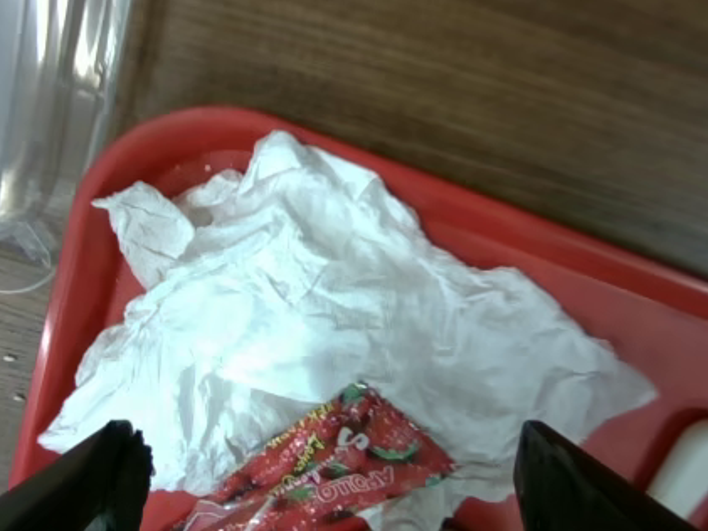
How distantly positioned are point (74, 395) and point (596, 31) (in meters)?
0.208

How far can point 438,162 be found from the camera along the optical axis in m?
0.181

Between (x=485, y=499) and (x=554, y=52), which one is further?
(x=485, y=499)

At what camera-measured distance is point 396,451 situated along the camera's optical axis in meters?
0.183

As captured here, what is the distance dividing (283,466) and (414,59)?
140mm

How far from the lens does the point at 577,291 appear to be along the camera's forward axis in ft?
0.637

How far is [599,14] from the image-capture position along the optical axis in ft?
0.553

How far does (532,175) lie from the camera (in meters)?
0.184

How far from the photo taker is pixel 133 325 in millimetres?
179

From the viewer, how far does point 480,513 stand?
0.732 ft

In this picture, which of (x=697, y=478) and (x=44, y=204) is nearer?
(x=44, y=204)

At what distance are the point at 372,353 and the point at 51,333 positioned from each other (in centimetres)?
10.7

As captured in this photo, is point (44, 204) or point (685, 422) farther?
point (685, 422)

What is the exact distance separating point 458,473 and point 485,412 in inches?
0.92

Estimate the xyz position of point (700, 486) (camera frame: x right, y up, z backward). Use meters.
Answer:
(0.129, -0.083, -0.208)

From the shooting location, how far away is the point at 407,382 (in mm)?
183

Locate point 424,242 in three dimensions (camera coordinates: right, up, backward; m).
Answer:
(0.023, 0.007, -0.178)

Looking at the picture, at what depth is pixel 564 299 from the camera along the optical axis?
0.195 meters

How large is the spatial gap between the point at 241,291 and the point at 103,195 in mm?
52

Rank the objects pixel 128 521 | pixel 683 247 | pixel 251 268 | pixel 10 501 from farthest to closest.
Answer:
pixel 683 247, pixel 251 268, pixel 128 521, pixel 10 501

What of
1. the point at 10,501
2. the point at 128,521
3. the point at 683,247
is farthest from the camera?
the point at 683,247

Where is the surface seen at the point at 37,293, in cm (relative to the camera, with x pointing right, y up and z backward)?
(-11.4, -1.0, -19.1)

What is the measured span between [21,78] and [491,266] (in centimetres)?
16.2
